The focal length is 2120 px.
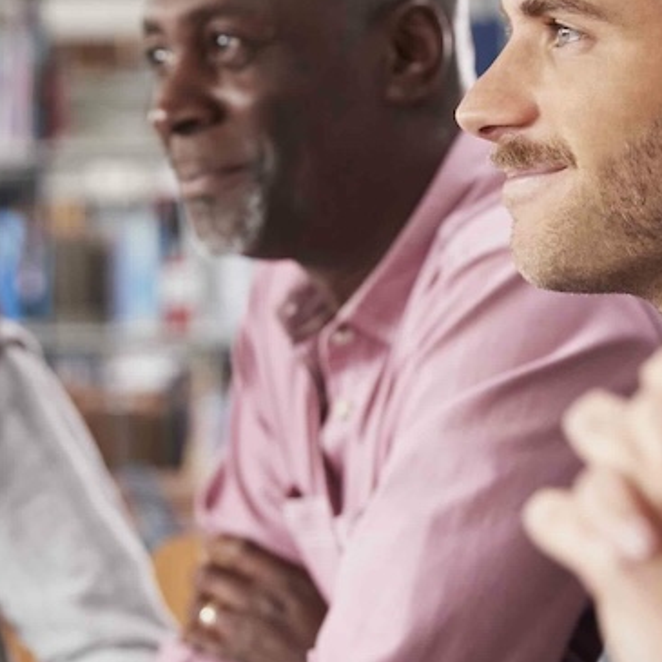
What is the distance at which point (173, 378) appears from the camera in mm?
5518

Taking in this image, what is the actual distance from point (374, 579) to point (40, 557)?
2.20 ft

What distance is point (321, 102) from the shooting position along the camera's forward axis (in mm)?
2074

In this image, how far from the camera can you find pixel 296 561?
2.03 metres

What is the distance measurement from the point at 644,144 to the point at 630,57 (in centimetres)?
6

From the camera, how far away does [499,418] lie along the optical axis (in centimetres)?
171

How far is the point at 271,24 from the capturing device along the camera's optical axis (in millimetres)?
2074

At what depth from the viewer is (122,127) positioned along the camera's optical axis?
5403 mm

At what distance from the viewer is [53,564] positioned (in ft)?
7.32

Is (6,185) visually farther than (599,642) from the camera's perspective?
Yes

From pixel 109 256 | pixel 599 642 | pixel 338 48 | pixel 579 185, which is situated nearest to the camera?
pixel 579 185

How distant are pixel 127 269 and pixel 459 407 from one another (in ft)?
12.2

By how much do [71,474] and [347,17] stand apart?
23.1 inches

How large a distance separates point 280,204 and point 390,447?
340 mm

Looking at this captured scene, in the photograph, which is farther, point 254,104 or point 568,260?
point 254,104

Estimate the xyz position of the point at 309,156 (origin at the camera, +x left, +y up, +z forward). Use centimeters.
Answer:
(2, 17, 208)

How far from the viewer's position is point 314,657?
1695 mm

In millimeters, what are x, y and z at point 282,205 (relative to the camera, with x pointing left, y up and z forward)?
(48, 121, 2080)

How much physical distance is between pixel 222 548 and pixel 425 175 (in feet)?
1.38

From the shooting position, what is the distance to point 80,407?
17.4 feet

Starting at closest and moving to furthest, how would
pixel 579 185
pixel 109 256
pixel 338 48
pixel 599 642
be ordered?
pixel 579 185, pixel 599 642, pixel 338 48, pixel 109 256

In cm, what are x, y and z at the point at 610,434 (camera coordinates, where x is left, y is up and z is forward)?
(-9, -3, 69)
